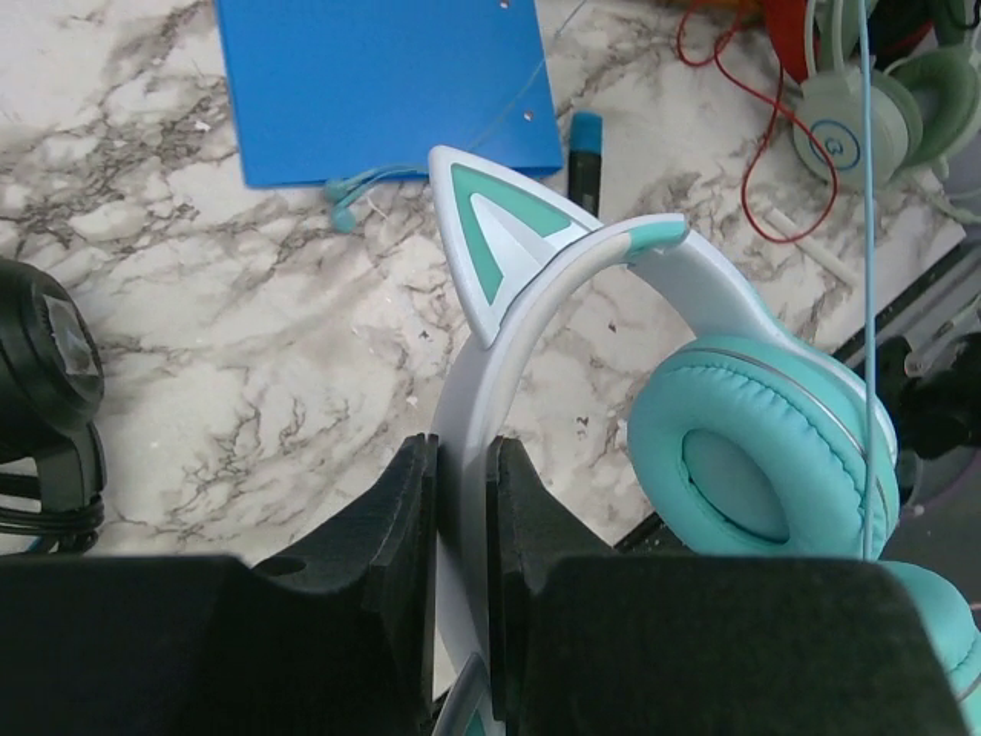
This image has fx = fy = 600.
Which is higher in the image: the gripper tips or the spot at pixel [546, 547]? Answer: The gripper tips
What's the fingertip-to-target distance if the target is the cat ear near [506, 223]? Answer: Approx. 59 millimetres
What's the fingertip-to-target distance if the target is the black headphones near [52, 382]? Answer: Approx. 231 millimetres
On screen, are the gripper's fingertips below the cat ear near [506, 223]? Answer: Yes
